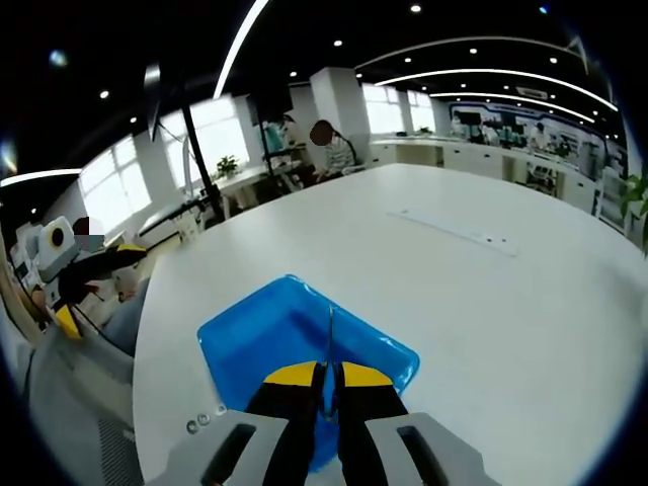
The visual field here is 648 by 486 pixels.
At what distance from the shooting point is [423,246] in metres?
0.323

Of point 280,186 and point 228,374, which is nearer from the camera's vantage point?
point 228,374

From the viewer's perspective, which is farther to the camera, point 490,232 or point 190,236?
point 190,236

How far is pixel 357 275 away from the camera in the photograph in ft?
0.962

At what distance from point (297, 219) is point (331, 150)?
5.548 ft

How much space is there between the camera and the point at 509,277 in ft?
0.706

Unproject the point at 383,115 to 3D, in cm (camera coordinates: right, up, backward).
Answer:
(145.5, 371.2, -448.2)

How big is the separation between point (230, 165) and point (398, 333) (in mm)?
3065

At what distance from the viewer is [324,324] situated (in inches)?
8.00

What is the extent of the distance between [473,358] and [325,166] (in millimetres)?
2240

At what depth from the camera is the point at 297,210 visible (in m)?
0.592

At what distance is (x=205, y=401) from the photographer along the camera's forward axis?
15.8cm

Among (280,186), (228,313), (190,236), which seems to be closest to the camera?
(228,313)

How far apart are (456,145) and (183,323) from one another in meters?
2.746

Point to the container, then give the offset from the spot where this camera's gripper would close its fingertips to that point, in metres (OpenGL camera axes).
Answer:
(264, 328), offset (-0.073, -0.016, -0.098)

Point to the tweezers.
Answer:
(329, 339)

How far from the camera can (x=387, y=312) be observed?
0.228 metres

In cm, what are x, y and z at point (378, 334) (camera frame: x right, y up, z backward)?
(3.7, -5.4, -14.4)

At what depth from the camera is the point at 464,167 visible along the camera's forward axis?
1901 millimetres
